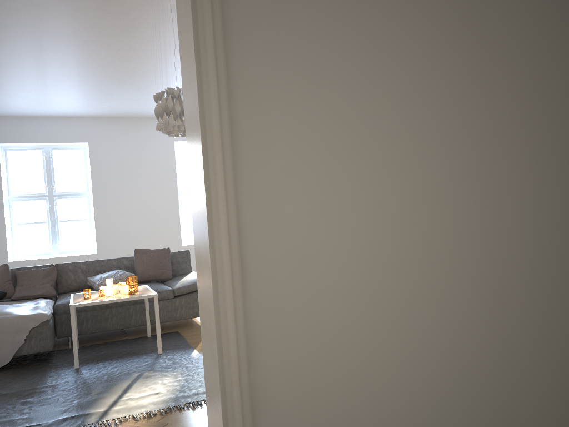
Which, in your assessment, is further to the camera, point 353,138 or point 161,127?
point 161,127

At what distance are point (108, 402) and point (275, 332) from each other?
243 cm

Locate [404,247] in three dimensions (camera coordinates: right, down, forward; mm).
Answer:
(294, 63, 1204)

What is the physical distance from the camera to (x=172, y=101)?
3492 millimetres

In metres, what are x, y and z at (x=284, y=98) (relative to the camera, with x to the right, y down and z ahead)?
(0.00, -0.27, 1.09)

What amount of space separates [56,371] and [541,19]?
3892 millimetres

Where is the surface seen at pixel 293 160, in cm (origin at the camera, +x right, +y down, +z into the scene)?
(2, -14, 109)

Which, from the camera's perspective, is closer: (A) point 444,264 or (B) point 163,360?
(A) point 444,264

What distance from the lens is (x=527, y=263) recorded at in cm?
136

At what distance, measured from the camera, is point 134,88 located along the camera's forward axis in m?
6.13

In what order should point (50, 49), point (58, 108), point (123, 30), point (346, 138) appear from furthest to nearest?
point (58, 108) > point (50, 49) > point (123, 30) > point (346, 138)

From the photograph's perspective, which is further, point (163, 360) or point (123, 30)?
point (123, 30)

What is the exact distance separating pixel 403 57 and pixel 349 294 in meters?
0.59

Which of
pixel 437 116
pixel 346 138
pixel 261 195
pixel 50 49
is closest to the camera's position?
pixel 261 195

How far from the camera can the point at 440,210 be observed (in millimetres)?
1248

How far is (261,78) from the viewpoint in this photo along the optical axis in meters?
1.07

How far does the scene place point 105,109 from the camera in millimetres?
7156

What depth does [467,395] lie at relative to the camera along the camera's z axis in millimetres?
1273

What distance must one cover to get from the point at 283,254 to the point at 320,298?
0.14 metres

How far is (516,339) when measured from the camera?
134cm

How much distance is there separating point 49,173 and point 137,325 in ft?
12.7

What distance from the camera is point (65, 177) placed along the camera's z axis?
7.67 metres

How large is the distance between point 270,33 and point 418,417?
3.19 ft
